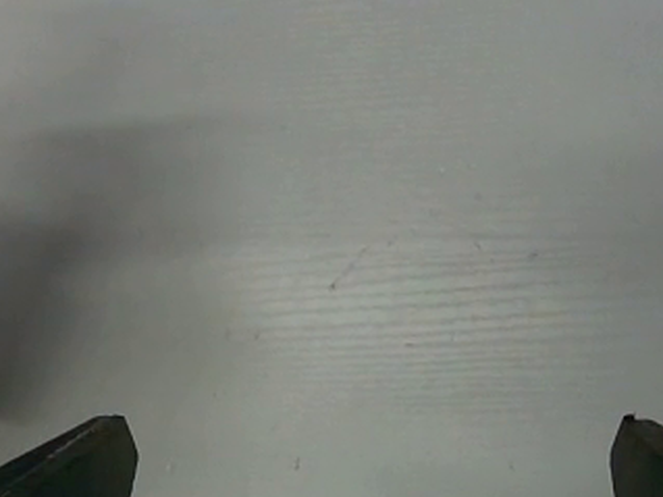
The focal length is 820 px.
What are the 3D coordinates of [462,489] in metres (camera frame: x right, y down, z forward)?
(0.046, 0.085, 0.281)

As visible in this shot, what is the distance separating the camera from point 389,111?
0.314 m

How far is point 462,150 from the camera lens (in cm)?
30.3

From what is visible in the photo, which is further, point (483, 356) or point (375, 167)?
point (375, 167)

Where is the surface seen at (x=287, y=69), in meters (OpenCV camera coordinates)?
(-0.017, -0.070, 0.330)

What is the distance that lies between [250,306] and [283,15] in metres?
0.116

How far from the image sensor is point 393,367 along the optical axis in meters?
0.297

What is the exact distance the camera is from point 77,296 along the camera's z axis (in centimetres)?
34.1

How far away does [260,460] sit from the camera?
1.003ft

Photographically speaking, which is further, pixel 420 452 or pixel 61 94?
pixel 61 94

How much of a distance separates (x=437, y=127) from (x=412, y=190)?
25 millimetres

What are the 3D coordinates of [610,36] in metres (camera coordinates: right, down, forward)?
(0.099, -0.075, 0.294)

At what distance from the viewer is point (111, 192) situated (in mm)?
345

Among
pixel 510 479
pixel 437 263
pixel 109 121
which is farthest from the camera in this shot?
pixel 109 121

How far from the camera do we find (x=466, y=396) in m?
0.287

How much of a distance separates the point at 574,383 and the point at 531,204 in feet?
0.213

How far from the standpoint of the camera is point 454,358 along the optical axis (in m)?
0.291

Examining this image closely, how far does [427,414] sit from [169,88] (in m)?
0.169

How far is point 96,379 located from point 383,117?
15.5 cm

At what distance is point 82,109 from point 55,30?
0.130 ft

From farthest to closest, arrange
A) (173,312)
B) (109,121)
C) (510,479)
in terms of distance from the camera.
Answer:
(109,121), (173,312), (510,479)

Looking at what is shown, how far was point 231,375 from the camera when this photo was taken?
31.5 cm

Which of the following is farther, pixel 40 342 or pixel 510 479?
pixel 40 342
